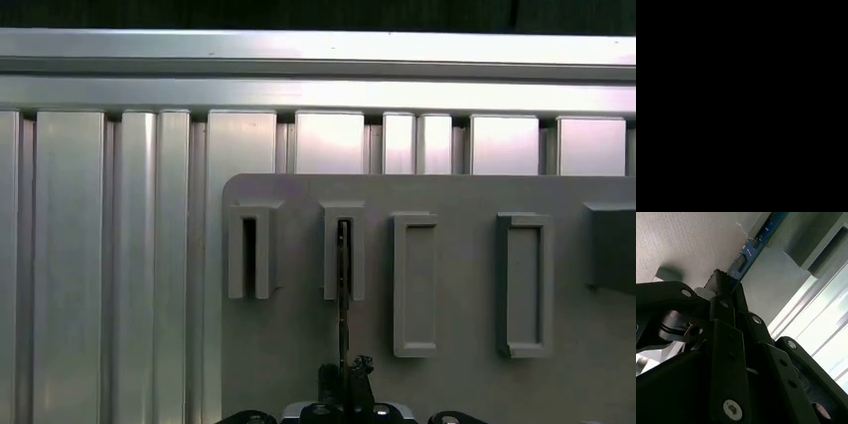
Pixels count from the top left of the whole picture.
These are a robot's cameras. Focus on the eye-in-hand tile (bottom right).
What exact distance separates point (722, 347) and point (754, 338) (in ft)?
0.098

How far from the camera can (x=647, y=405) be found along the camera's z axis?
6.2 centimetres

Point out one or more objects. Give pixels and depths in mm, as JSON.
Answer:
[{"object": "thin blue-green ram strip", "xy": [765, 227], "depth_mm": 131}]

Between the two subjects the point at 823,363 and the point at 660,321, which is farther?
the point at 823,363

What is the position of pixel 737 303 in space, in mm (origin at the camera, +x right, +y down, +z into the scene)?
(-3, -8, 136)

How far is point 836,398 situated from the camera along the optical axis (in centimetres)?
10.7

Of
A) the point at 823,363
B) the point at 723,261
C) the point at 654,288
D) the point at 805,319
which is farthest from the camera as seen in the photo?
the point at 823,363

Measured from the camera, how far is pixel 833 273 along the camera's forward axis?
18.1 centimetres

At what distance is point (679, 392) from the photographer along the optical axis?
2.80 inches

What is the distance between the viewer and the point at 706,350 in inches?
3.62

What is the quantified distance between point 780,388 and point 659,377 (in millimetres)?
40

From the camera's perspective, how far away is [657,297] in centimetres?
10.0

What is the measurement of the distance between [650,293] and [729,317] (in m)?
0.037

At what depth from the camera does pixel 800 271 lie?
0.556ft

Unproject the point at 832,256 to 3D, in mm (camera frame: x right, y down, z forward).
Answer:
(48, -33, 141)

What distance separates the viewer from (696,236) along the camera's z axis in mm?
147

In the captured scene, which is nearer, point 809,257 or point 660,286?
point 660,286

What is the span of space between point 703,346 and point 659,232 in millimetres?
84
